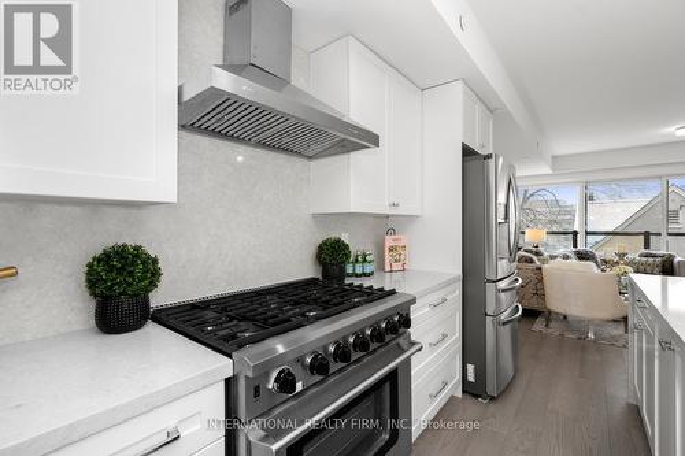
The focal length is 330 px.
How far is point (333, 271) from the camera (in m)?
1.980
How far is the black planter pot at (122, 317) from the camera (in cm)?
106.3
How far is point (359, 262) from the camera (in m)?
2.173
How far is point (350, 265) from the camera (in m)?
2.168
